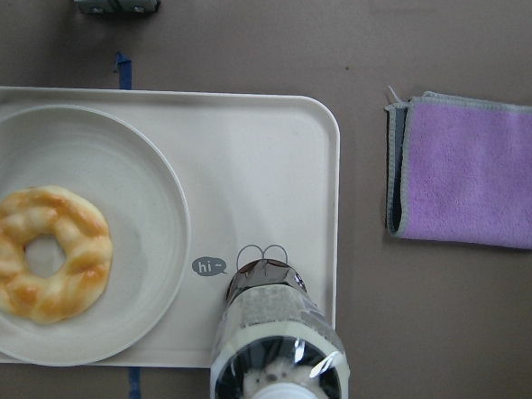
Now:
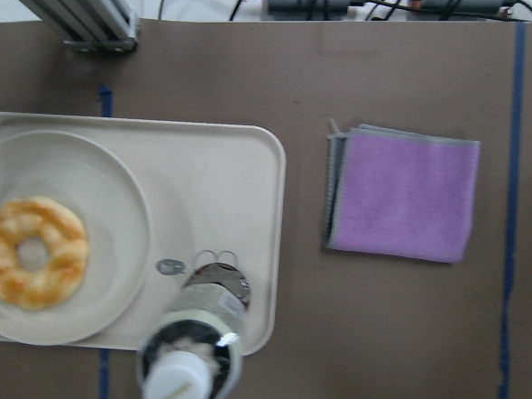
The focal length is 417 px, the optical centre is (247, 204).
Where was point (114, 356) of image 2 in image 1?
[146, 374]
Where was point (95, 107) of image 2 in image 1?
[112, 79]
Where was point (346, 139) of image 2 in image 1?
[409, 110]
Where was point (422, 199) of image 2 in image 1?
[500, 176]
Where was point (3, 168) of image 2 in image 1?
[4, 154]
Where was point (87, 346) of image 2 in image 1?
[113, 364]
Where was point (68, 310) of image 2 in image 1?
[89, 322]
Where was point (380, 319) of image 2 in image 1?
[452, 316]
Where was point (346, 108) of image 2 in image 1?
[407, 74]
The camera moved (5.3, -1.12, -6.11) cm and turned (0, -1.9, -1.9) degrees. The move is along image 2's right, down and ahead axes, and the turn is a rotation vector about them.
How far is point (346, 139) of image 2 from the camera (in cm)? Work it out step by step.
In image 1: (409, 110)
Lens distortion: small
Without the rotation = (409, 110) rotated by (0, 1.9, 1.9) degrees = (428, 114)
Parallax in x = 428 − 346 = 82 px
Pixels from centre = 428 − 247 = 181 px
Depth = (focal length × move right − pixels from centre × move ahead) / parallax = (417 × 5.3 − 181 × (-6.11)) / 82 = (2210.1 − (-1105.91)) / 82 = 3316.01 / 82 = 40.4 cm
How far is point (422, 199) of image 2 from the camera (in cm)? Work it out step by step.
In image 1: (500, 176)
Lens distortion: small
Without the rotation = (500, 176) rotated by (0, 1.9, 1.9) degrees = (520, 184)
Parallax in x = 520 − 422 = 98 px
Pixels from centre = 520 − 247 = 273 px
Depth = (focal length × move right − pixels from centre × move ahead) / parallax = (417 × 5.3 − 273 × (-6.11)) / 98 = (2210.1 − (-1668.03)) / 98 = 3878.13 / 98 = 39.6 cm
